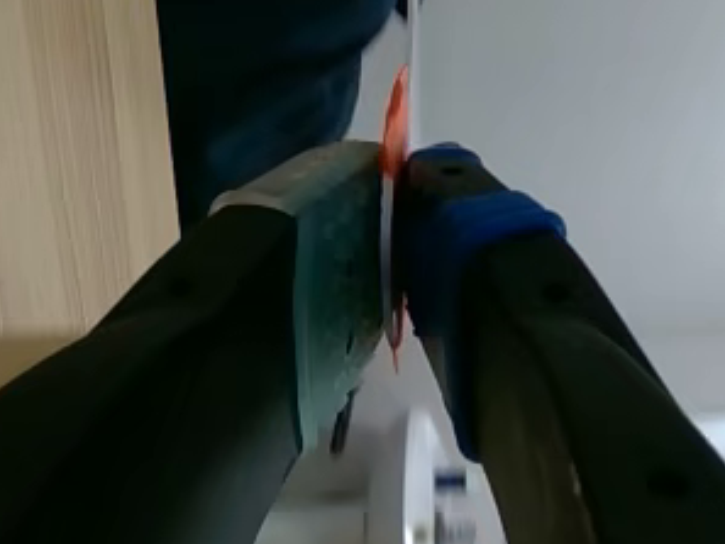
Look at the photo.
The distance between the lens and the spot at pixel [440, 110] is 163 cm.
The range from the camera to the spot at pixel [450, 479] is 260 cm.
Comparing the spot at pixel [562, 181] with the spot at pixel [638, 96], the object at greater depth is the spot at pixel [562, 181].
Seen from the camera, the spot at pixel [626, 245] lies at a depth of 204 cm.
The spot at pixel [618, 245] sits 205 cm from the camera.
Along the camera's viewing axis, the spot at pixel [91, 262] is 44 cm out.
